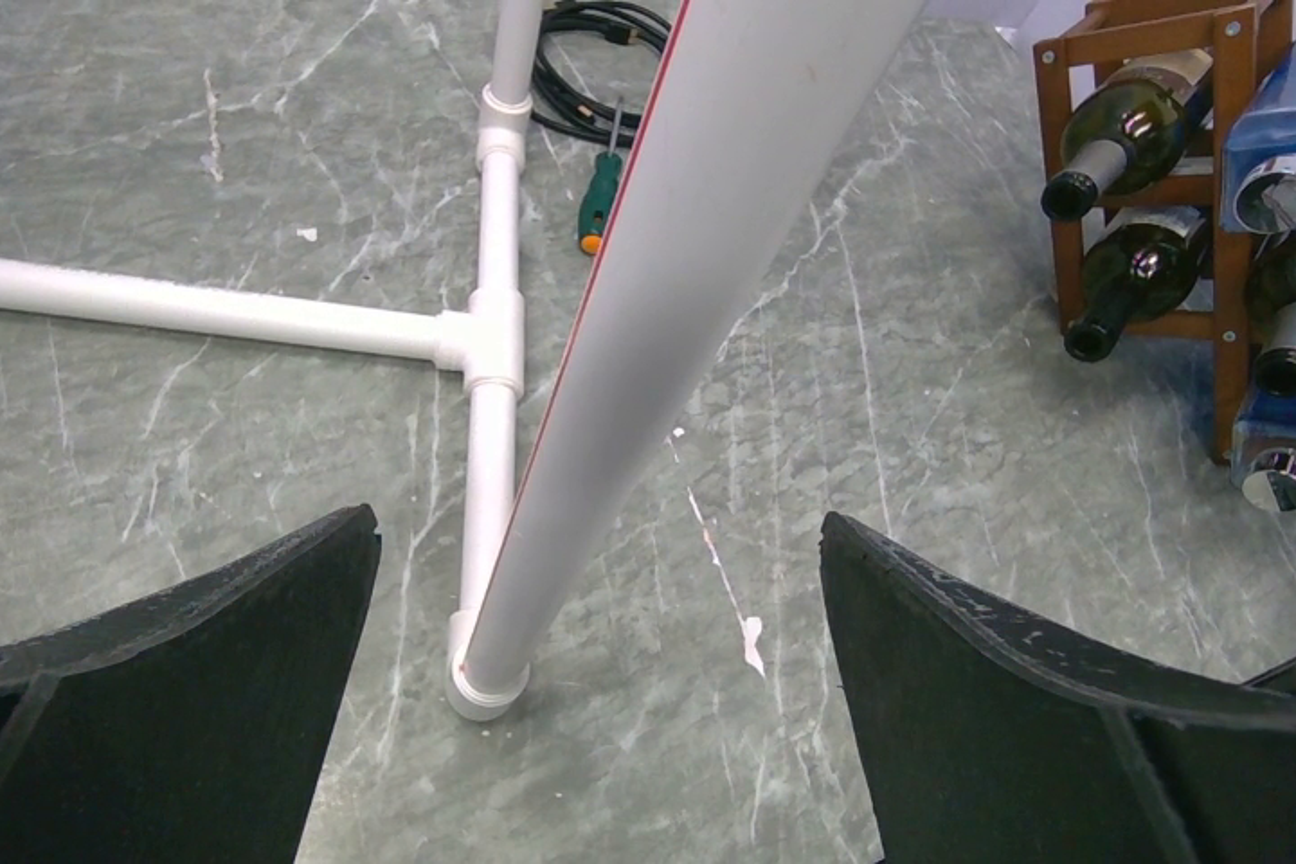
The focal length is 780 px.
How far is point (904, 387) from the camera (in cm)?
55.5
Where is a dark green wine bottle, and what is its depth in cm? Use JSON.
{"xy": [1131, 126], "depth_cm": 49.1}
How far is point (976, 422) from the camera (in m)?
0.56
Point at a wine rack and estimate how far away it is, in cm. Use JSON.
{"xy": [1088, 44], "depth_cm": 52.5}
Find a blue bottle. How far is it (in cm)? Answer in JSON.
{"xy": [1289, 454], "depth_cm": 50.8}
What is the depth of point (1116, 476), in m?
0.57
